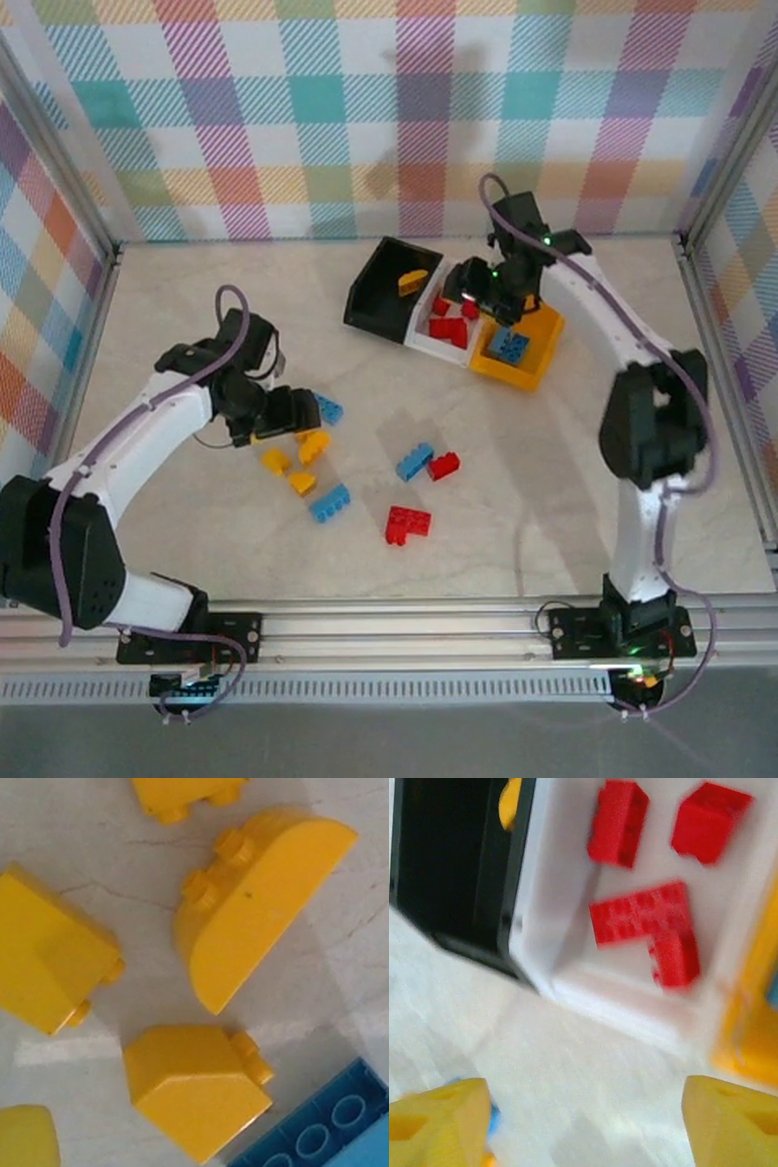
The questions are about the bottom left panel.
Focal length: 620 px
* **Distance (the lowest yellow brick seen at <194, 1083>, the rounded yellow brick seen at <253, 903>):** 54mm
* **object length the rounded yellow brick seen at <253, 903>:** 52mm
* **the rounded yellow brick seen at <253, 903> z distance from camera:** 164mm
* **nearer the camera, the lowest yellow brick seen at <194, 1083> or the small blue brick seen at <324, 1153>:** The lowest yellow brick
